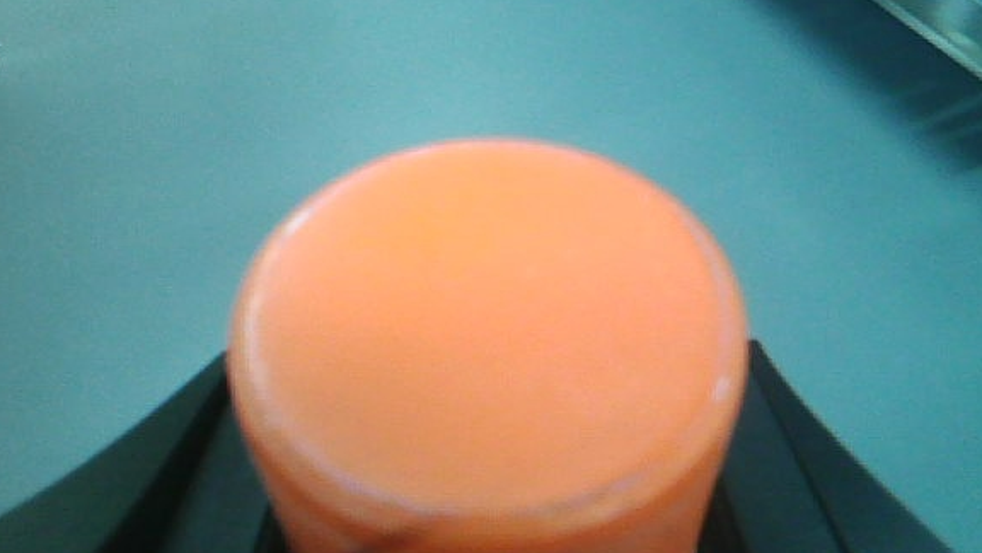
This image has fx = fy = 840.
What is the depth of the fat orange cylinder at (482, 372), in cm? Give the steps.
Actual size ≈ 4.8 cm
Edge pixels: (229, 372), (745, 372)
Size in pixels = 745 - 229 = 516 px
Distance from the camera = focal length * actual size / size in pixels = 840 * 4.8 / 516 = 7.8 cm
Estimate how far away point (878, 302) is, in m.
1.359
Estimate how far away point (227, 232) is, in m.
1.424
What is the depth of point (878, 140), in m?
1.608
